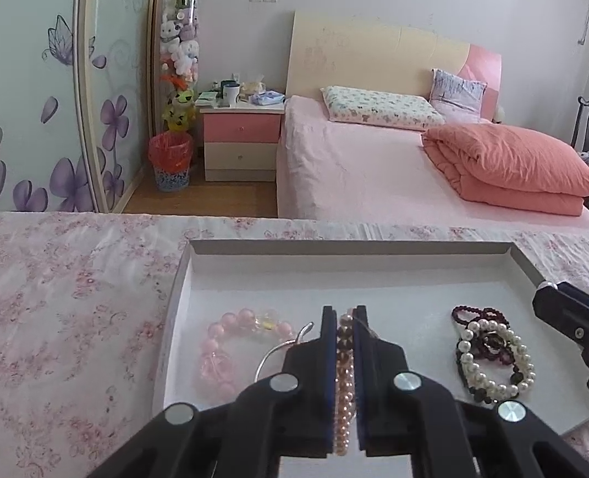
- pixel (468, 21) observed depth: 1.72 m
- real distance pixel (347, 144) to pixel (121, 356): 1.35 m
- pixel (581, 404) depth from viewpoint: 0.17 m
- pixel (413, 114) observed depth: 1.64 m
